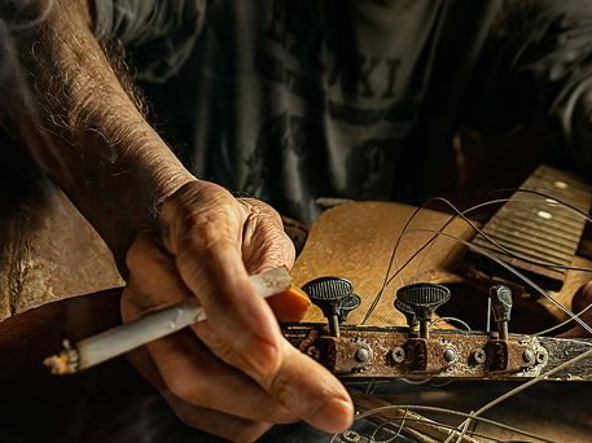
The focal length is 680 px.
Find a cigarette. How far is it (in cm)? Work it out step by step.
Location: (150, 329)
Edge pixels: (47, 365), (288, 275)
Span in the image = sqrt((288 - 47)^2 + (365 - 275)^2) = 257 px
Physical span: about 8.0 cm
Depth = focal length * physical span / span in the image = 680 * 8.0 / 257 = 21.2 cm
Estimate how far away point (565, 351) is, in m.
0.314
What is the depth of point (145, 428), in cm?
28.2
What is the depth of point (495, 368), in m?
0.297
